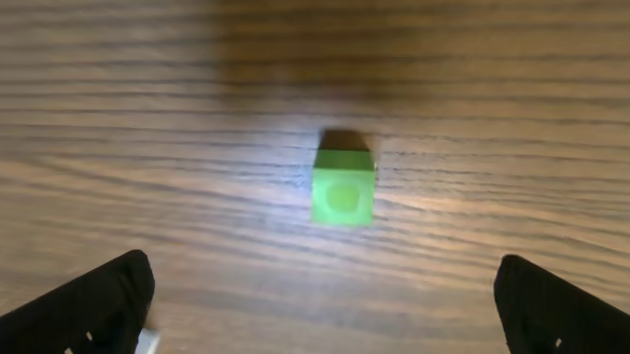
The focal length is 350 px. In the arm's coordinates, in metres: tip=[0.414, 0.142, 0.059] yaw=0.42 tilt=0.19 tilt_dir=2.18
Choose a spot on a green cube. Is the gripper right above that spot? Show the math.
Green cube: pixel (343, 188)
Spot straight below the gripper: (328, 199)
Error right in the image ≈ 0.006 m
Error up in the image ≈ 0.005 m
Image right, in the arm's axes = (cos(yaw), sin(yaw)) = (cos(0.42), sin(0.42)) = (0.913, 0.408)
Image up, in the arm's axes = (-sin(yaw), cos(yaw)) = (-0.408, 0.913)
Move = error right × image right + error up × image up = 0.006 × (0.913, 0.408) + 0.005 × (-0.408, 0.913) = (0.003, 0.007) m
Target = tip + move = (0.414, 0.142) + (0.003, 0.007) = (0.417, 0.149) m
Length of the move = √(0.003² + 0.007²) = 0.008 m
Lined up (within 0.02 m)? 0.008 < 0.02, so yes
